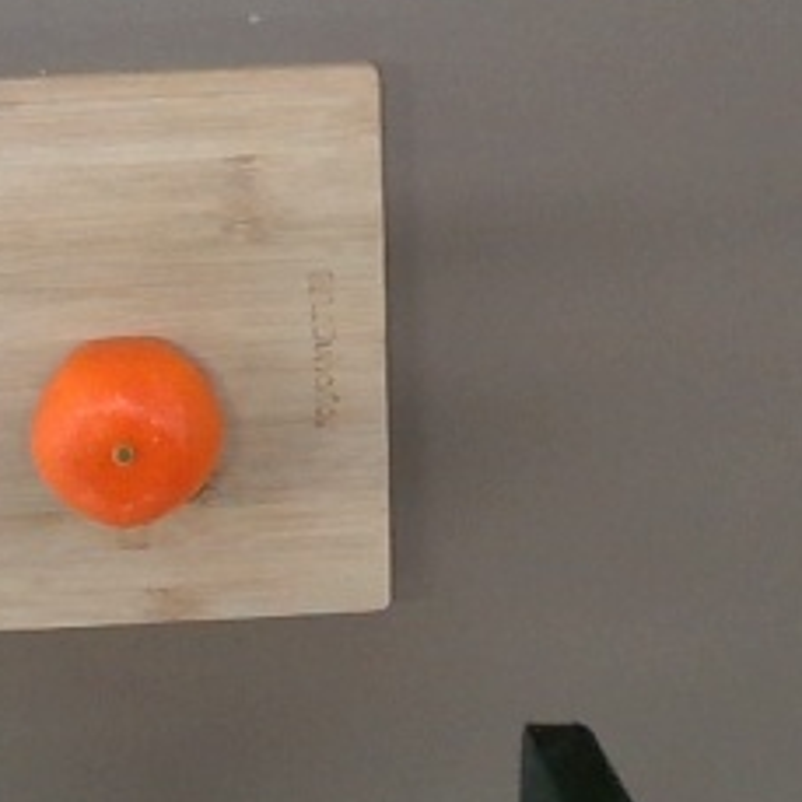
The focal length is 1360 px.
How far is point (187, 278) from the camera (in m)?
0.563
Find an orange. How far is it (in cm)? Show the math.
Position in the image: (124, 436)
Endpoints: (127, 337), (127, 527)
Span in pixels = 527 − 337 = 190 px
Real span ≈ 7.4 cm
Depth = focal length × real span / span in pixels = 1360 × 7.4 / 190 = 53.0 cm
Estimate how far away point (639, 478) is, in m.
0.594
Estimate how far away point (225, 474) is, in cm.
58.1
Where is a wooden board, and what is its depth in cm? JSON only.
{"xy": [26, 218], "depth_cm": 55.6}
